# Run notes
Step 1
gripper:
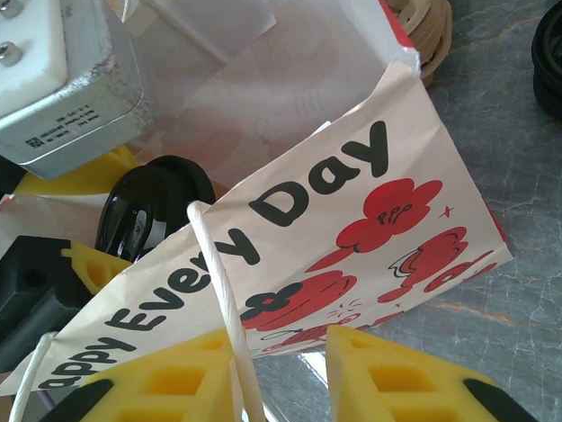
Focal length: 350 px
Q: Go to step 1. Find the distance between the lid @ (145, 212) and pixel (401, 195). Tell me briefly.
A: Estimated: 12.6 cm.
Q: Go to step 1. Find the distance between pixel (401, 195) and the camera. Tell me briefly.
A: I'd estimate 11.4 cm.
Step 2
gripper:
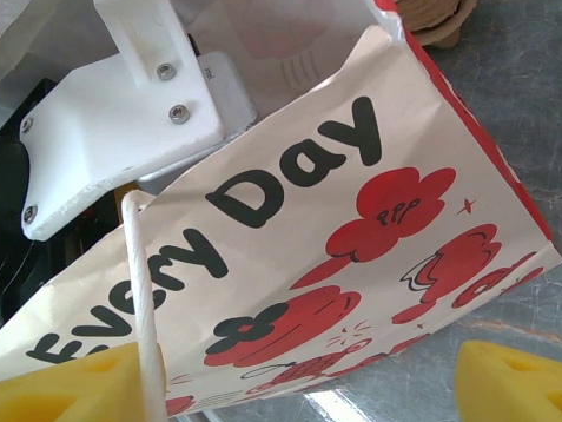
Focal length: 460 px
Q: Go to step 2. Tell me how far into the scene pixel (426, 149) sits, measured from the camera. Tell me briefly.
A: 10.6 cm from the camera.
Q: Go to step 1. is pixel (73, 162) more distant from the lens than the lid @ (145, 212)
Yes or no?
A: no
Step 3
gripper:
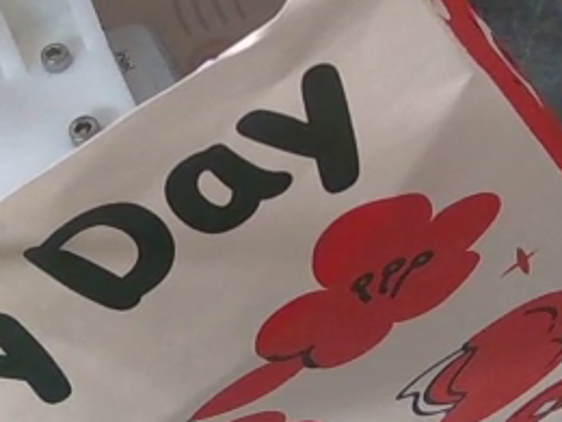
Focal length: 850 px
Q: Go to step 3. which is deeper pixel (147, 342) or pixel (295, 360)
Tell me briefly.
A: pixel (295, 360)
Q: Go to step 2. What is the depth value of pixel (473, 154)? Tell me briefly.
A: Close to 11.7 cm.
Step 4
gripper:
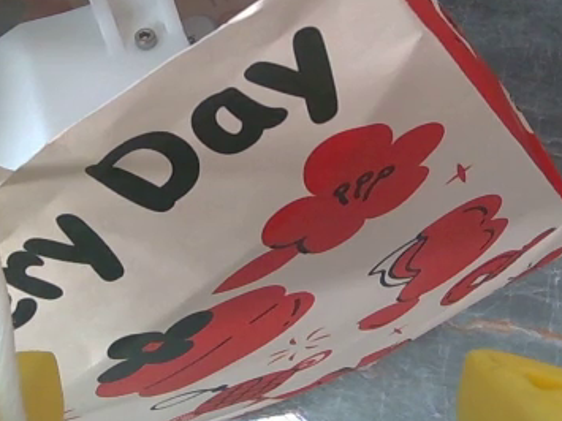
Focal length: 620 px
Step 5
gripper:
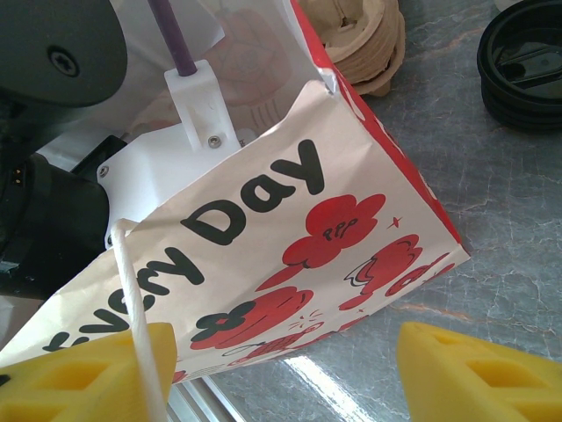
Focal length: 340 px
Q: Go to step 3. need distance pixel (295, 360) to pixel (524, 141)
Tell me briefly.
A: Around 5.0 cm.
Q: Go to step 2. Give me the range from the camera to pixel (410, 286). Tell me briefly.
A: Roughly 17.8 cm.
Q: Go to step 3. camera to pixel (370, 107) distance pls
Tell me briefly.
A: Pixel (370, 107) sits about 9.4 cm away.
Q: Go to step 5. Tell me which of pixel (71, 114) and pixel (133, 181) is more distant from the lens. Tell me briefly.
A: Looks like pixel (133, 181).
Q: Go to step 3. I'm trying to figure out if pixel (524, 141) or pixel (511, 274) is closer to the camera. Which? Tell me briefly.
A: The nearer one is pixel (524, 141).
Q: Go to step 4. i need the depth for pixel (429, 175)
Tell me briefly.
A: Pixel (429, 175) sits about 13.5 cm away.
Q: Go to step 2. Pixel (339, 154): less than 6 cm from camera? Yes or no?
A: no
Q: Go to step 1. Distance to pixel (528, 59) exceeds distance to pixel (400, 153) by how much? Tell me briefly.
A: The gap is 20.7 cm.
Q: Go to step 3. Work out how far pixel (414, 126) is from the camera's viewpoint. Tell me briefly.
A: About 9.9 cm.
